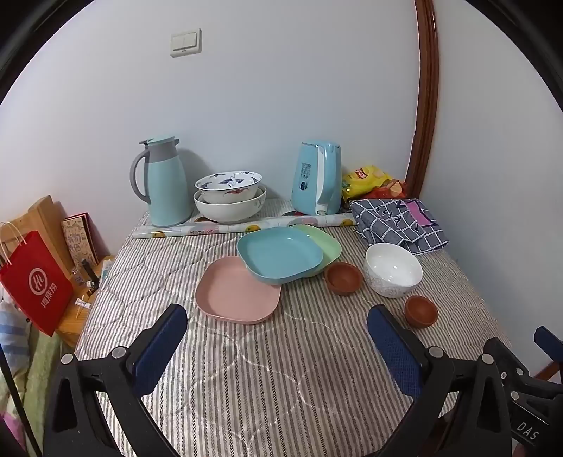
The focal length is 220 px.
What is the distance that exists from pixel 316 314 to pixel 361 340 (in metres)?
0.09

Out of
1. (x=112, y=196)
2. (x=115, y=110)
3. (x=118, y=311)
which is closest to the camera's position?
(x=118, y=311)

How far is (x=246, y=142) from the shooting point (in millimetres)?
596

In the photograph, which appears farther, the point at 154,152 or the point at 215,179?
the point at 215,179

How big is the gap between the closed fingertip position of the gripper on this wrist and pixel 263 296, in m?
0.25

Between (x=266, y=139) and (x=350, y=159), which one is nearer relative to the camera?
(x=266, y=139)

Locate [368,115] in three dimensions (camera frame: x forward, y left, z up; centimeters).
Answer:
(58.9, -30.6, 43.5)

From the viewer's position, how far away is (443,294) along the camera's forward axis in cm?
37.4

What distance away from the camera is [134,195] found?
610 mm

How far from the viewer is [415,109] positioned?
577 millimetres

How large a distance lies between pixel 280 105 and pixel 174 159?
34.3 cm

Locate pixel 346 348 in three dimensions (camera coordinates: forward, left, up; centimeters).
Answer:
(29.5, -10.5, -16.1)

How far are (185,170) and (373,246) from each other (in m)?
0.57

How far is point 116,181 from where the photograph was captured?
22.21 inches

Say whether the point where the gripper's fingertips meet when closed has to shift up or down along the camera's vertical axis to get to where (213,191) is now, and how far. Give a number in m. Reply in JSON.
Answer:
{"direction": "up", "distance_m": 0.161}

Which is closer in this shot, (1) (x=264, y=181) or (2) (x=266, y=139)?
(2) (x=266, y=139)

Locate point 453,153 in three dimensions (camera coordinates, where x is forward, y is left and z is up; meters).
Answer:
(0.505, -0.595, 0.308)

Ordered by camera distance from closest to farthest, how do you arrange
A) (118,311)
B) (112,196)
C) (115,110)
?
1. (118,311)
2. (115,110)
3. (112,196)

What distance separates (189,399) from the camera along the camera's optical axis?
222 millimetres

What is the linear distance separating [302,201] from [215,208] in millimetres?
239

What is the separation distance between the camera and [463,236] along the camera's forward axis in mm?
522

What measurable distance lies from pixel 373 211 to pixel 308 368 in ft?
1.39

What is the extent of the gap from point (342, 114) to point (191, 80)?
478 mm

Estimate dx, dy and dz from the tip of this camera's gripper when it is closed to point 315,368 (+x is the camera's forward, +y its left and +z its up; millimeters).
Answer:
(141, -53, -144)

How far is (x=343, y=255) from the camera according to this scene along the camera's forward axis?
479 millimetres

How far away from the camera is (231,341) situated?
0.999 ft

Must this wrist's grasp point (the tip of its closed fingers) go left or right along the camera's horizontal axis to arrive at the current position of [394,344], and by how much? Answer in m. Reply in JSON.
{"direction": "right", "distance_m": 0.052}
